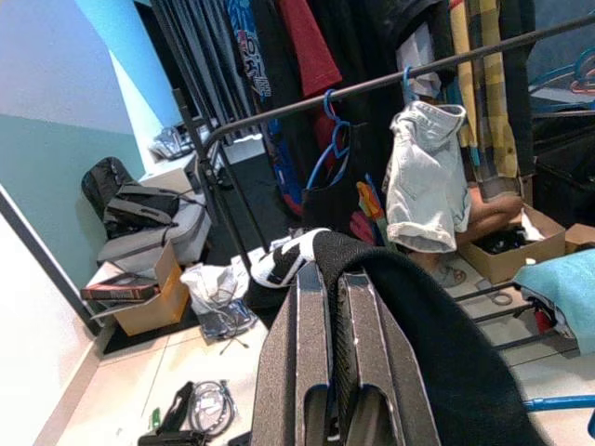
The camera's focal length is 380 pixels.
[request] Is a black cloth visible? Return a boolean.
[reply] True
